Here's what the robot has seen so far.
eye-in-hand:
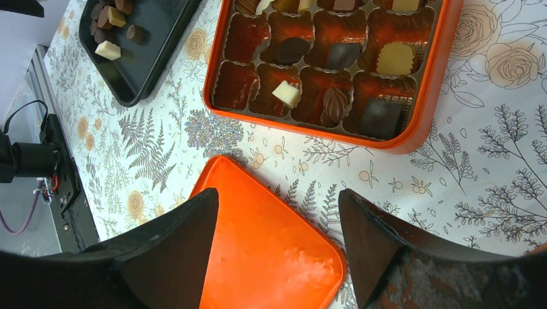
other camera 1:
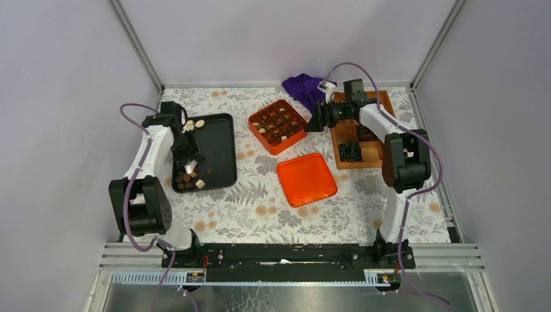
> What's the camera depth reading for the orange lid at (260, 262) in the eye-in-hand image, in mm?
286 millimeters
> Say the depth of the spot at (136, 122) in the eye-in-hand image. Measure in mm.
430 millimeters
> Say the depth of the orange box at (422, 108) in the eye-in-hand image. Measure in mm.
170 millimeters
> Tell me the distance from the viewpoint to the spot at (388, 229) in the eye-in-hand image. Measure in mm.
88 millimeters
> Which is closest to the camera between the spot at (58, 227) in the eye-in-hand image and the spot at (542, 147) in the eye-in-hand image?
The spot at (542, 147) in the eye-in-hand image
